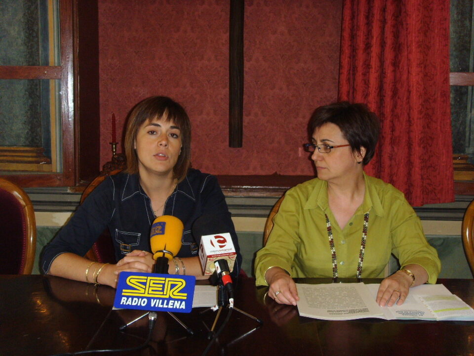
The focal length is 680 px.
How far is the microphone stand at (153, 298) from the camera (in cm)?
158.4
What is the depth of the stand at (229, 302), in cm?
157.3
